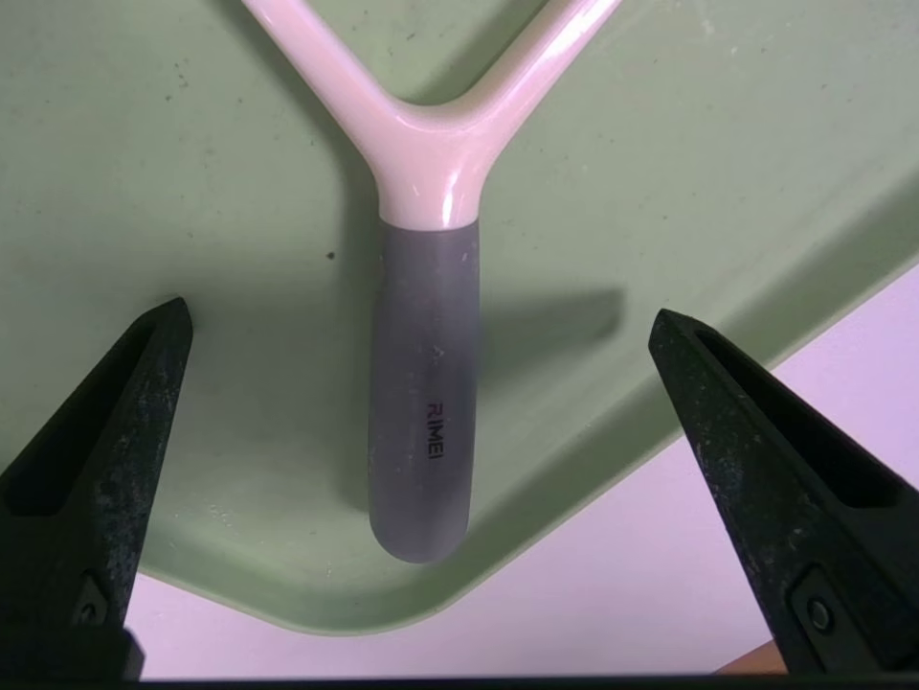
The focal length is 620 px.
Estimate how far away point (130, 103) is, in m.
0.099
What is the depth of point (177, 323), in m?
0.113
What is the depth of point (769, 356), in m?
0.135
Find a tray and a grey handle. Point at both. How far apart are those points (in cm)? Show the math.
Tray: pixel (56, 161), depth ≈ 10.3 cm
Grey handle: pixel (427, 310), depth ≈ 10.5 cm
Offset across the image ≈ 6.7 cm
Depth offset = 10.5 − 10.3 = 0.2 cm
Distance = √(offset across the image² + depth offset²) = √(6.7² + 0.2²) = 6.7 cm
